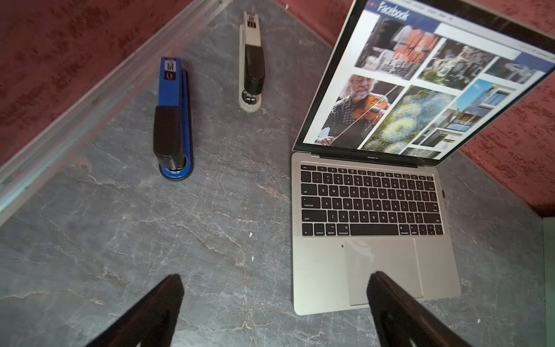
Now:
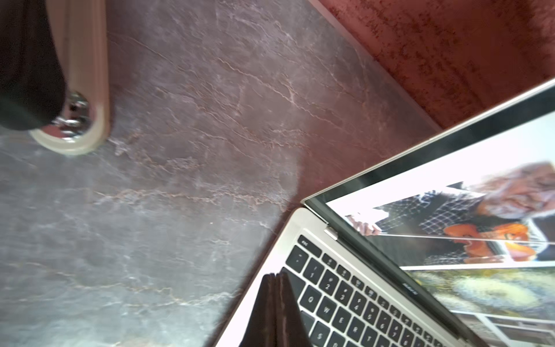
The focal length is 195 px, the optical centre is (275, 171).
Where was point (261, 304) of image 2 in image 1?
on the gripper
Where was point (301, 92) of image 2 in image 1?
hidden
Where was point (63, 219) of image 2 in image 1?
[246, 135]
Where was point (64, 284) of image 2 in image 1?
[247, 159]
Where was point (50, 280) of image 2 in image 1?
[242, 156]
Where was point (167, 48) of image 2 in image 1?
[279, 75]
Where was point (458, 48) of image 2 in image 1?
hidden
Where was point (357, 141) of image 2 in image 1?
hidden
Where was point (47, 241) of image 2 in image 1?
[241, 142]
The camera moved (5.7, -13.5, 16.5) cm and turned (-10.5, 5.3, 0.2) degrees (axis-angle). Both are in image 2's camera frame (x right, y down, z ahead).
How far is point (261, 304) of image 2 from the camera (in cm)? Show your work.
Same point in image 1: it moves with the camera, so can't triangulate
Depth by eye ≈ 7.3 cm
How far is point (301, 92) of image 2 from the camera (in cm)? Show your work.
Same point in image 1: hidden, so can't triangulate
Depth by eye ≈ 18.4 cm
